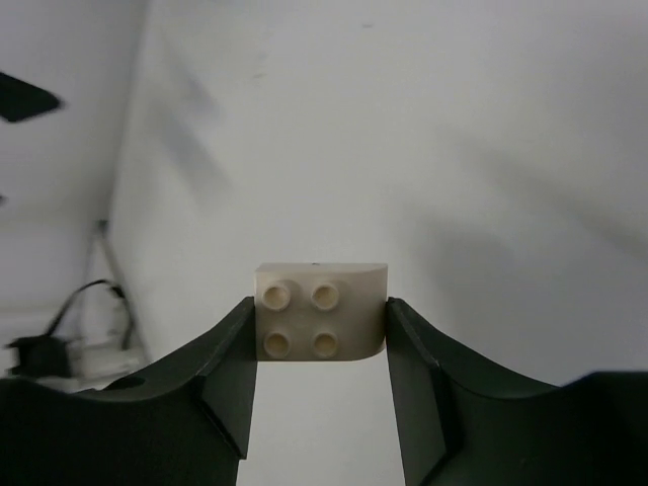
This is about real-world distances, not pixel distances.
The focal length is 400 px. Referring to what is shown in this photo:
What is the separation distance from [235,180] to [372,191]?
8.08 inches

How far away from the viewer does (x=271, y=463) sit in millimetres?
390

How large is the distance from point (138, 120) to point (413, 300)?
654 millimetres

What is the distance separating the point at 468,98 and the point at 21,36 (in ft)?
2.371

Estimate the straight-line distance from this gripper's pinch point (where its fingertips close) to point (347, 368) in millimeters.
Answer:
174

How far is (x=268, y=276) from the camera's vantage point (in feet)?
0.436

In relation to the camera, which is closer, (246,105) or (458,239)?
(458,239)

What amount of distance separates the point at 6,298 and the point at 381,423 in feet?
3.120

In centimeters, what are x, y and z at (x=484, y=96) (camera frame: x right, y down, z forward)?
(8.6, -8.5, 22.2)

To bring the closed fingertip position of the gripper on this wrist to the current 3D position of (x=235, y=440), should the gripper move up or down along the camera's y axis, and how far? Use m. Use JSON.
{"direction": "down", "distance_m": 0.026}

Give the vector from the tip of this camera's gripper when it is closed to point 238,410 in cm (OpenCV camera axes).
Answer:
(-2.1, 2.0, -4.8)

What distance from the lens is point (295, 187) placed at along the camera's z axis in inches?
14.00

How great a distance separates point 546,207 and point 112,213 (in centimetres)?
87.7

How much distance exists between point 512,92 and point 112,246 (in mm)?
865

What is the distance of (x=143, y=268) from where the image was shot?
694 mm

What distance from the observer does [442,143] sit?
0.242m

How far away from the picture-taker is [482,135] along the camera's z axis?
0.733ft

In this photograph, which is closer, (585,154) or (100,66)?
(585,154)

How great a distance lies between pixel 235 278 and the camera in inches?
17.33

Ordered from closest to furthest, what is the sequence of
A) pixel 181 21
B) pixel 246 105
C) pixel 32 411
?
pixel 32 411
pixel 246 105
pixel 181 21

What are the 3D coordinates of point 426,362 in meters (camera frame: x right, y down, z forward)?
(0.021, 0.025, 0.086)

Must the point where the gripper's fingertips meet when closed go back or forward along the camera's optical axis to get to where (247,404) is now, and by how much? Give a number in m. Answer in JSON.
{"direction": "back", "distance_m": 0.032}

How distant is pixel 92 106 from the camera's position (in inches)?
28.44

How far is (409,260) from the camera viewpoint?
262 mm

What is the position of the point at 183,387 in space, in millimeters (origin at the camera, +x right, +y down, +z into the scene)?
(-26, 24, 69)

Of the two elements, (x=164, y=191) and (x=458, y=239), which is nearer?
(x=458, y=239)

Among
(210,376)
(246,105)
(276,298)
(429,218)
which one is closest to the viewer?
(210,376)
